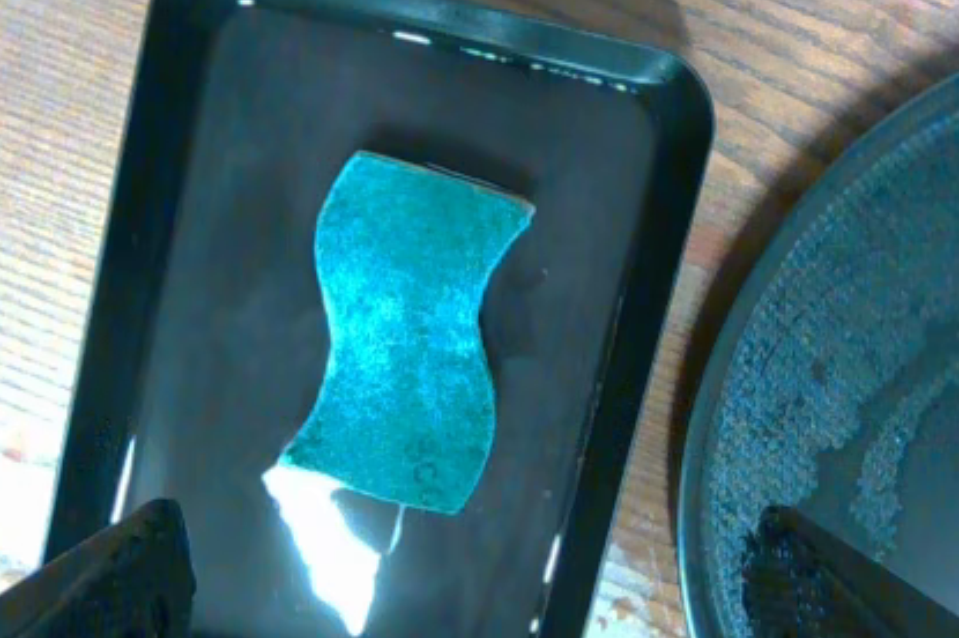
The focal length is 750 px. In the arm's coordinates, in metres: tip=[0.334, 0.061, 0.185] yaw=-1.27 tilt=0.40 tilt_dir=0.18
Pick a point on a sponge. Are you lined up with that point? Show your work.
Sponge: pixel (407, 334)
Spot straight below the gripper: (443, 349)
Offset right in the picture ≈ -0.012 m
Offset up in the picture ≈ 0.006 m
Picture right, in the arm's axes = (cos(yaw), sin(yaw)) = (cos(-1.27), sin(-1.27)) = (0.296, -0.955)
Picture up, in the arm's axes = (-sin(yaw), cos(yaw)) = (0.955, 0.296)
Move = offset right · picture right + offset up · picture up = -0.012 · (0.296, -0.955) + 0.006 · (0.955, 0.296) = (0.002, 0.013) m
Target = tip + move = (0.334, 0.061) + (0.002, 0.013) = (0.336, 0.074) m
Distance to move = √(0.002² + 0.013²) = 0.013 m
Lined up (within 0.02 m)? 0.013 < 0.02, so yes
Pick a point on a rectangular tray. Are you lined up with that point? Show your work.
Rectangular tray: pixel (188, 209)
Spot straight below the gripper: (443, 349)
Offset right in the picture ≈ -0.096 m
Offset up in the picture ≈ 0.050 m
Picture right, in the arm's axes = (cos(yaw), sin(yaw)) = (cos(-1.27), sin(-1.27)) = (0.296, -0.955)
Picture up, in the arm's axes = (-sin(yaw), cos(yaw)) = (0.955, 0.296)
Move = offset right · picture right + offset up · picture up = -0.096 · (0.296, -0.955) + 0.050 · (0.955, 0.296) = (0.019, 0.106) m
Target = tip + move = (0.334, 0.061) + (0.019, 0.106) = (0.353, 0.167) m
Distance to move = √(0.019² + 0.106²) = 0.108 m
Lined up (within 0.02 m)? 0.108 ≥ 0.02, so no
